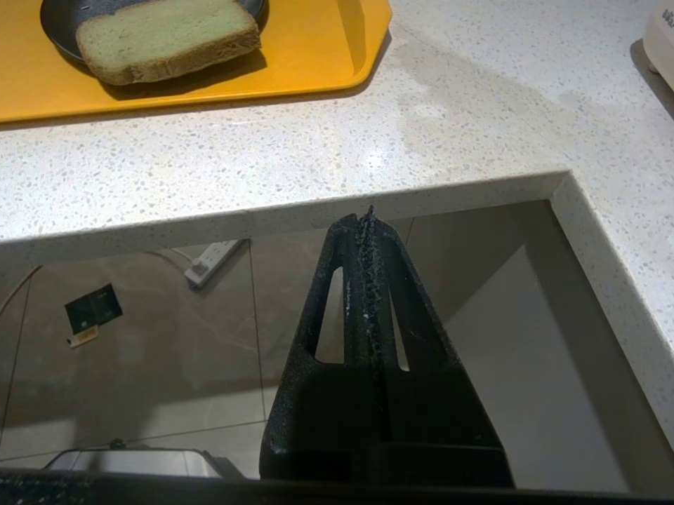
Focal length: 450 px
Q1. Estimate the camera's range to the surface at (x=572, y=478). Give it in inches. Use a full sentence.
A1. The range from the camera to the surface at (x=572, y=478) is 20.6 inches.

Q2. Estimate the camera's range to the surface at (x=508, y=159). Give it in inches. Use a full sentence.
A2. The range from the camera to the surface at (x=508, y=159) is 14.1 inches.

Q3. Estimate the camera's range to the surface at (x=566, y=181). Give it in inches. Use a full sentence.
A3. The range from the camera to the surface at (x=566, y=181) is 14.2 inches.

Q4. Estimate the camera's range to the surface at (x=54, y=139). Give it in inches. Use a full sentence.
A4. The range from the camera to the surface at (x=54, y=139) is 13.5 inches.

